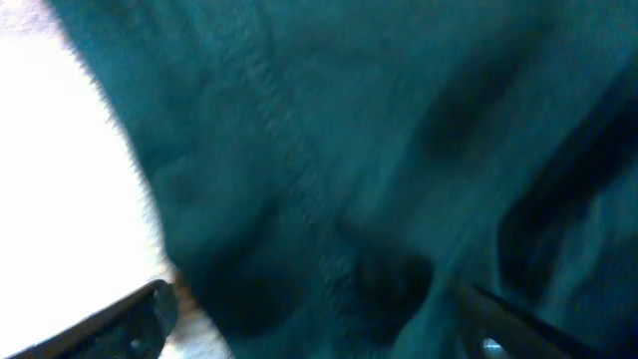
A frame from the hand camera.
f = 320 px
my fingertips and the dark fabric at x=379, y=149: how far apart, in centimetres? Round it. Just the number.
5

